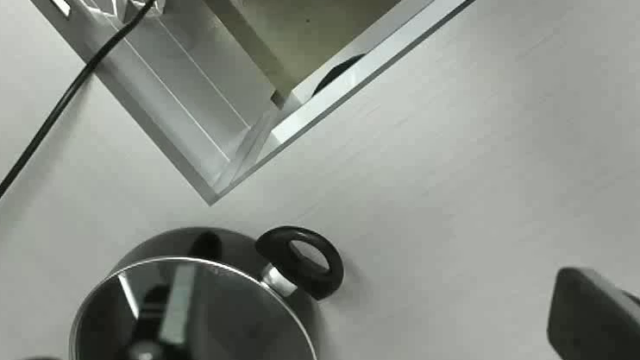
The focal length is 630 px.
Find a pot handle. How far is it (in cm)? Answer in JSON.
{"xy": [319, 280], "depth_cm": 56.0}
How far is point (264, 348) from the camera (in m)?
0.60
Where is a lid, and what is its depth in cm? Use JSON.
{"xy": [185, 307], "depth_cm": 13.3}
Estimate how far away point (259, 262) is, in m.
0.59
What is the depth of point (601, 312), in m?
0.14
